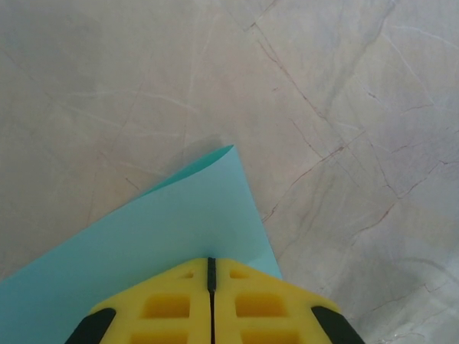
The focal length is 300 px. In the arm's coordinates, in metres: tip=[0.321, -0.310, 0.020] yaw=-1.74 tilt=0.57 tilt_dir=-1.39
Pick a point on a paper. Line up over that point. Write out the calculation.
Paper: at (201, 214)
Spot straight below the gripper: (208, 271)
Error right in the picture ≈ -0.003 m
Error up in the picture ≈ 0.022 m
Picture right, in the arm's axes = (cos(yaw), sin(yaw)) = (cos(-1.74), sin(-1.74)) = (-0.168, -0.986)
Picture up, in the arm's axes = (-sin(yaw), cos(yaw)) = (0.986, -0.168)
Move = error right × picture right + error up × picture up = -0.003 × (-0.168, -0.986) + 0.022 × (0.986, -0.168) = (0.022, -0.001) m
Goal = tip + move = (0.321, -0.310) + (0.022, -0.001) = (0.343, -0.311) m
Length of the move = √(0.022² + (-0.001)²) = 0.022 m
Lined up before moving (within 0.02 m)? 0.022 ≥ 0.02, so no
